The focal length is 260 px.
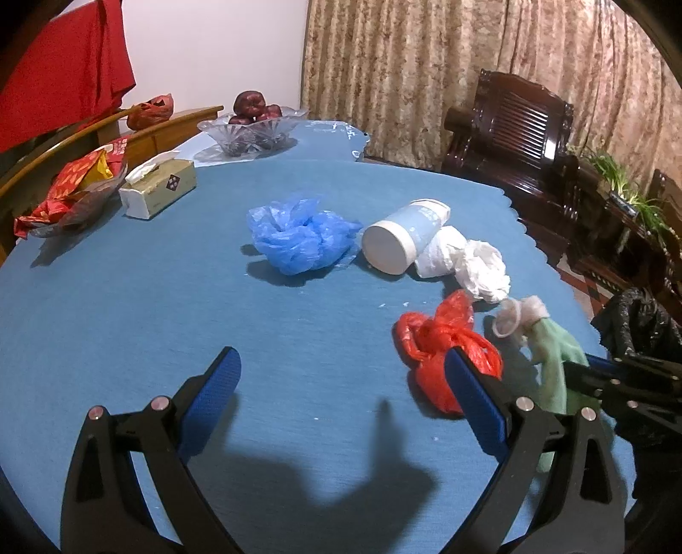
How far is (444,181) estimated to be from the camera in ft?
1.372

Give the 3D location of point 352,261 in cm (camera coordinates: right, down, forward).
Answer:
(1.0, -1.8, 26.1)

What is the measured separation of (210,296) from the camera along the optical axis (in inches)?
8.53

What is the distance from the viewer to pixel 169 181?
0.323 meters

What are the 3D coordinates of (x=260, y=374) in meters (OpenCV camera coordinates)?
(-0.058, 0.066, 0.168)

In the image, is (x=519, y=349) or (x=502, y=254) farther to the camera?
(x=502, y=254)

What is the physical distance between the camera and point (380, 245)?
23.0 centimetres

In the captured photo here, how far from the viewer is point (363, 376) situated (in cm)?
17.3

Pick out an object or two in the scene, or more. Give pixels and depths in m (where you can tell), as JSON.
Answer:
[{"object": "blue tablecloth", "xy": [149, 324], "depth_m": 0.187}, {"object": "crumpled red plastic bag", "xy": [443, 345]}]

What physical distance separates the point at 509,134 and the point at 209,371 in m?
1.925

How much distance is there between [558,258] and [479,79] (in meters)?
1.240

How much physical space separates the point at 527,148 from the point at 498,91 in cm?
42.8

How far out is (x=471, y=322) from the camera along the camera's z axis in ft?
0.583

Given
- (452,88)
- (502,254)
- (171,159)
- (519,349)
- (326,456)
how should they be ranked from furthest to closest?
(452,88) → (171,159) → (502,254) → (519,349) → (326,456)

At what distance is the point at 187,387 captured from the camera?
0.250 feet

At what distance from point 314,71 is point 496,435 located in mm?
2674

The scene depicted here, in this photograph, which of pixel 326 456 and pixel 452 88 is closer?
pixel 326 456

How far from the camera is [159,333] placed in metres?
0.182
